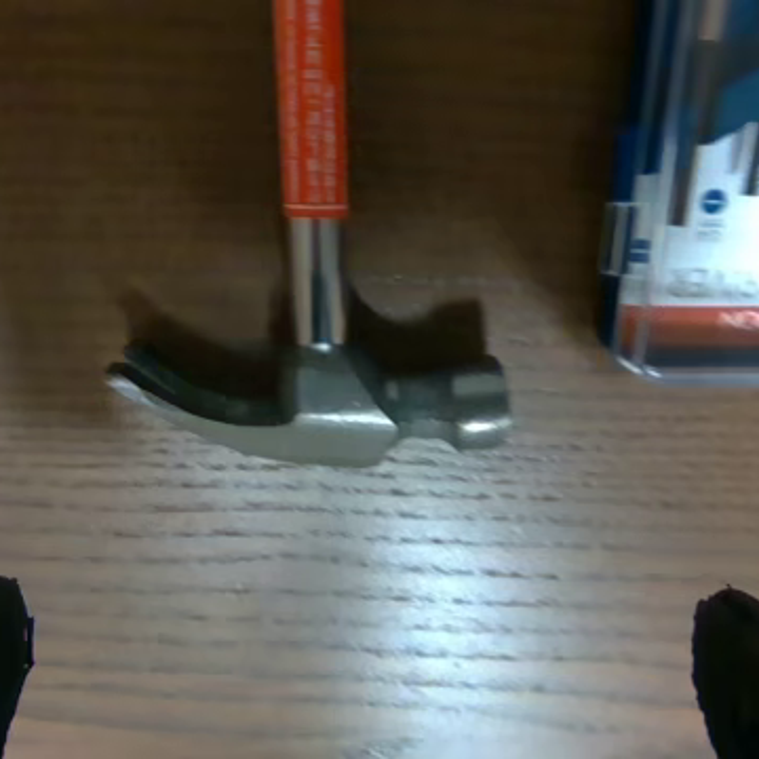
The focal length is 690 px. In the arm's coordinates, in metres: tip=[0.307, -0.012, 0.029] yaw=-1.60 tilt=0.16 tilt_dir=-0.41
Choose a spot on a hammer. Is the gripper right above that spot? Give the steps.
Hammer: at (344, 410)
Going straight down, the gripper lands at: (348, 488)
Offset right in the picture ≈ -0.002 m
Offset up in the picture ≈ 0.022 m
Picture right, in the arm's axes = (cos(yaw), sin(yaw)) = (cos(-1.60), sin(-1.60)) = (-0.029, -1.000)
Picture up, in the arm's axes = (-sin(yaw), cos(yaw)) = (1.000, -0.029)
Move = offset right × picture right + offset up × picture up = -0.002 × (-0.029, -1.000) + 0.022 × (1.000, -0.029) = (0.022, 0.001) m
New position = tip + move = (0.307, -0.012) + (0.022, 0.001) = (0.329, -0.011) m
Distance to move = √(0.022² + 0.001²) = 0.022 m
Lined up (within 0.02 m)? 0.022 ≥ 0.02, so no
